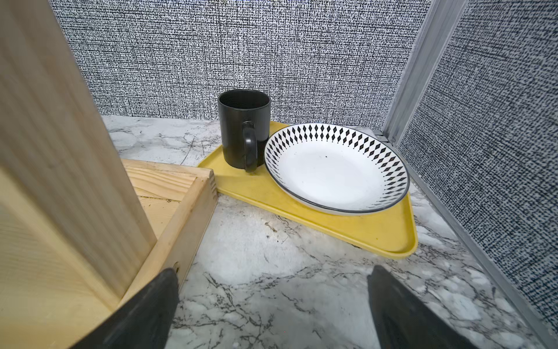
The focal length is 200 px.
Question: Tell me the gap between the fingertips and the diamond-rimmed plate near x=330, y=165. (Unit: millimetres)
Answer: about 250 millimetres

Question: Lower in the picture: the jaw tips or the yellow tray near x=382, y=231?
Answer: the jaw tips

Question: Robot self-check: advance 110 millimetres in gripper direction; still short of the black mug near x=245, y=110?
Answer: yes

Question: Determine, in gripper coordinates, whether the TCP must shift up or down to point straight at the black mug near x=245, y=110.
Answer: up

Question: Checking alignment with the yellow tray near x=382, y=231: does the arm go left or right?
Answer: right

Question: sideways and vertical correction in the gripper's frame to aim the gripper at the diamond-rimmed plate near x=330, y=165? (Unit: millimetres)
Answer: 93 millimetres right, 49 millimetres down

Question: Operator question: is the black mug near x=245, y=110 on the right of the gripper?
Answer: no

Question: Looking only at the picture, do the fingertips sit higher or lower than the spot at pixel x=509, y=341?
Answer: higher

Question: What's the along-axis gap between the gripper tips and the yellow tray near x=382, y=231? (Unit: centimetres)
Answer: about 11.5 centimetres

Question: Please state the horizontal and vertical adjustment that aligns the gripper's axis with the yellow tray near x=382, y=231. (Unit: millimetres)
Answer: 130 millimetres right, 77 millimetres down

